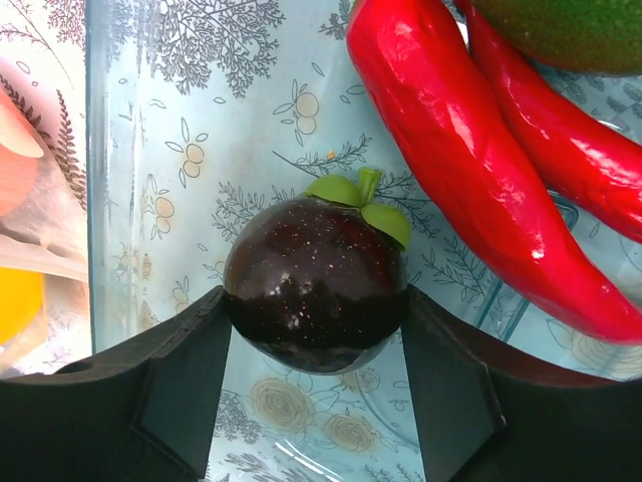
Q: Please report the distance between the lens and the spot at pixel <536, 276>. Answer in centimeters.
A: About 12 cm from the camera.
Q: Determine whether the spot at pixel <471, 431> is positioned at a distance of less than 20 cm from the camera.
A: Yep
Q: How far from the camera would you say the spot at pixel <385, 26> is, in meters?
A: 0.11 m.
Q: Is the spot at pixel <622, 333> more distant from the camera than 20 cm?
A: Nope
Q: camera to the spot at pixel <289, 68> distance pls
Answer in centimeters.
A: Roughly 15 cm from the viewpoint.
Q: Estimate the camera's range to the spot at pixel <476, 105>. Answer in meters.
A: Its depth is about 0.11 m.
